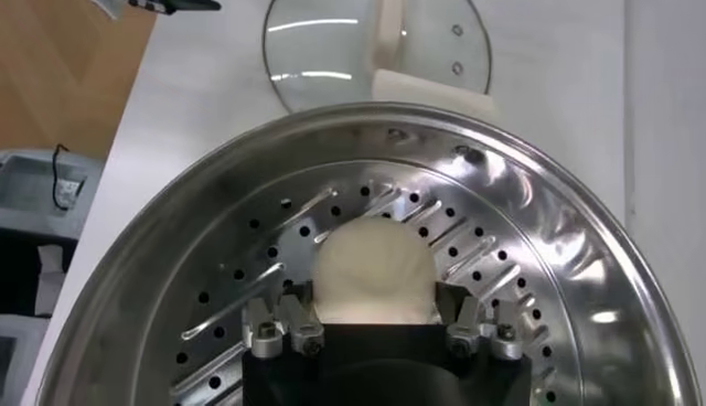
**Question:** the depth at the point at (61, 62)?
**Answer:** 46.2 in

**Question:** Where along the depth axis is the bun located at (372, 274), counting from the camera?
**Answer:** 8.8 in

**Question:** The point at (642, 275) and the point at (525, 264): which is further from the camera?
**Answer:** the point at (525, 264)

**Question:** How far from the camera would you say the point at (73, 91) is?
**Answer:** 45.5 in

